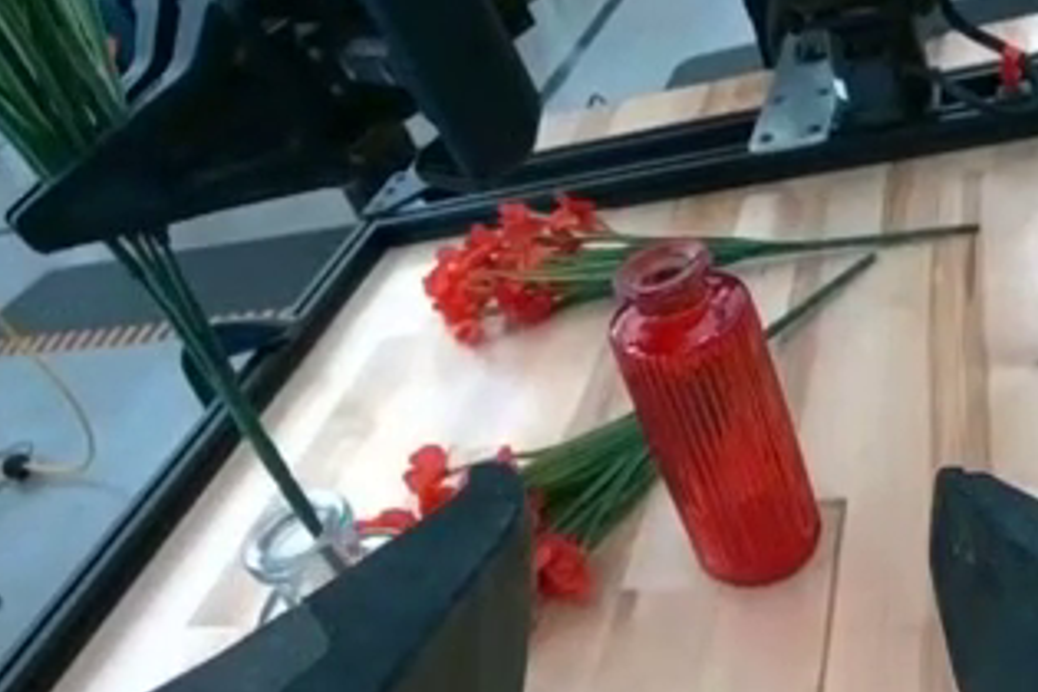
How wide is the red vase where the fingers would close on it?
approximately 49 millimeters
